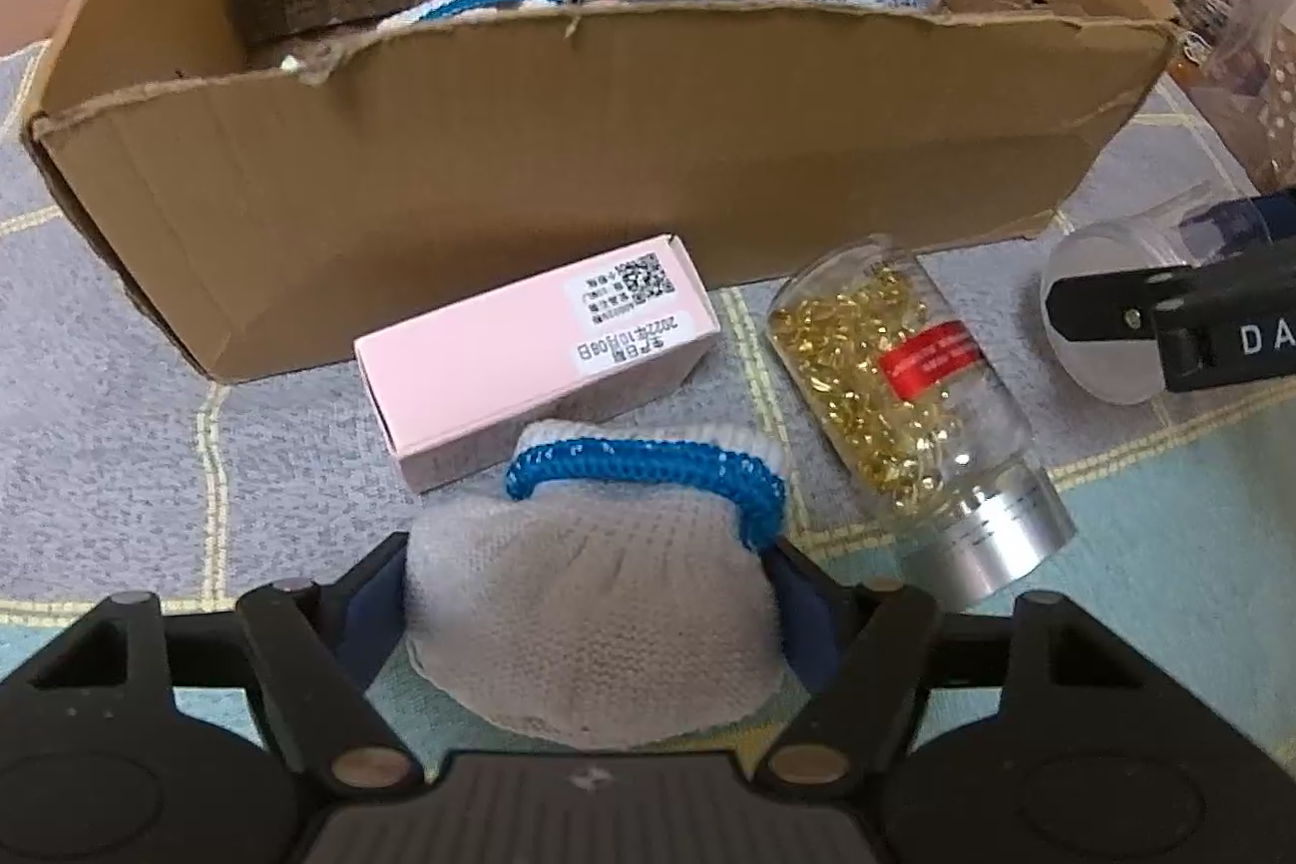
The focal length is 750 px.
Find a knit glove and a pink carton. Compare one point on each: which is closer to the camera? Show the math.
Knit glove: at (588, 619), depth ≈ 11.9 cm
Pink carton: at (528, 370), depth ≈ 15.5 cm
Compare the depths: 11.9 < 15.5
Closer: knit glove
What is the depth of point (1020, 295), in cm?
21.9
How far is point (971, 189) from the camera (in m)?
0.19
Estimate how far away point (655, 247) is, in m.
0.17
